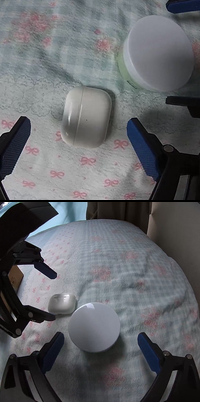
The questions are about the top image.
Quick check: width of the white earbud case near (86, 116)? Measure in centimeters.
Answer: 4.4 centimeters.
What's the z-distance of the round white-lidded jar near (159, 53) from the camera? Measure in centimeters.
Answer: 10.3 centimeters.
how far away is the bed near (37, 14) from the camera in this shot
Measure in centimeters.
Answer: 14.7 centimeters.
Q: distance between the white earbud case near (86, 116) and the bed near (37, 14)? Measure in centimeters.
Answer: 12.1 centimeters.
